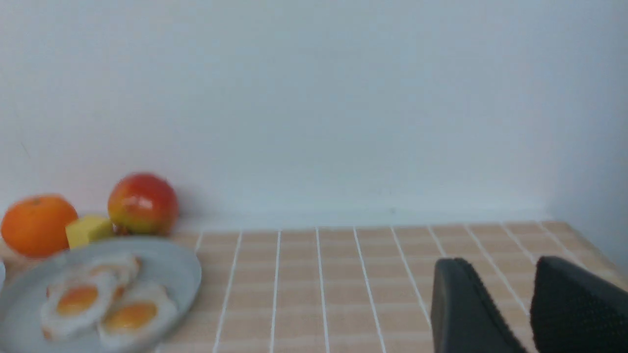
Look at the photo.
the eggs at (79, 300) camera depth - 0.415 meters
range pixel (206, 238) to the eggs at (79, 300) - 0.164 meters
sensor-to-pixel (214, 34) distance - 0.505 meters
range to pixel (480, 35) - 0.512 meters
